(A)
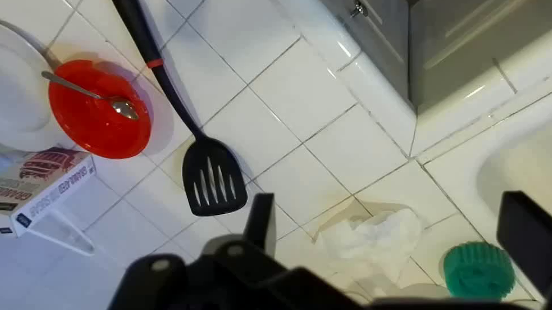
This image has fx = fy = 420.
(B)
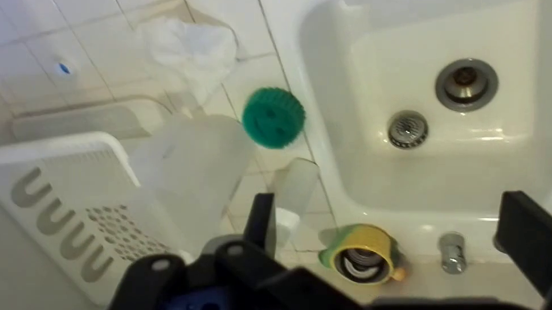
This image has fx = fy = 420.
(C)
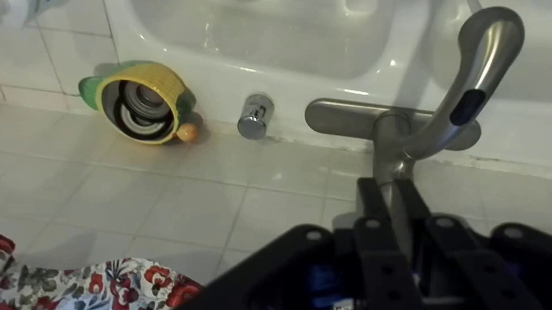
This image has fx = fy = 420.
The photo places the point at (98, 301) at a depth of 0.355m.
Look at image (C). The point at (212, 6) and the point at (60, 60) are 0.248m apart.
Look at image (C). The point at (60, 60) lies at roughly 0.659m from the camera.
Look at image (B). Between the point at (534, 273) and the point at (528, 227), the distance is 0.015m.
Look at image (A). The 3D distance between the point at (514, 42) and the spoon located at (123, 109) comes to 0.546m.
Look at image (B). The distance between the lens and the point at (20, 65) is 0.835m.
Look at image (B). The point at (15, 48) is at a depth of 0.811m.
